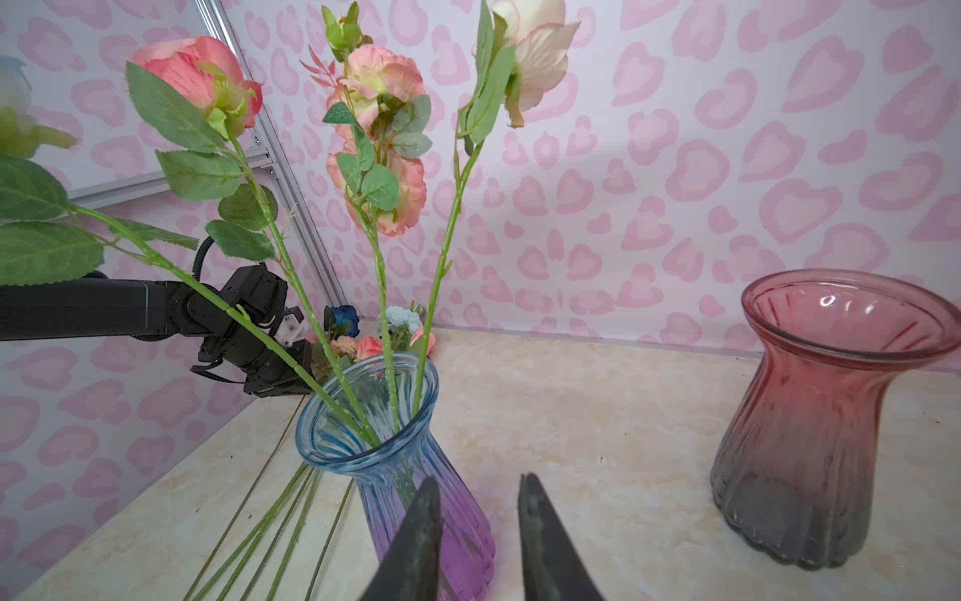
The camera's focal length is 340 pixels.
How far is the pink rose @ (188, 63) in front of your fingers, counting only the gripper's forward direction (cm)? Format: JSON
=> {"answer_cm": 22.7}
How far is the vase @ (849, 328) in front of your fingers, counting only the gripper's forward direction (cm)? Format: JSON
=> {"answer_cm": 13.6}
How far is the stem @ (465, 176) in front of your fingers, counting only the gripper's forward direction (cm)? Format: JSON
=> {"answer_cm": 17.0}
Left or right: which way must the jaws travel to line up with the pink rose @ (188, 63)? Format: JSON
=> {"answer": "left"}
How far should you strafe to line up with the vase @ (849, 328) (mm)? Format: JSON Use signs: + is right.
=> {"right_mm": 261}
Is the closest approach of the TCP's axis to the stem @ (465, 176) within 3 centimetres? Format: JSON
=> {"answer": false}
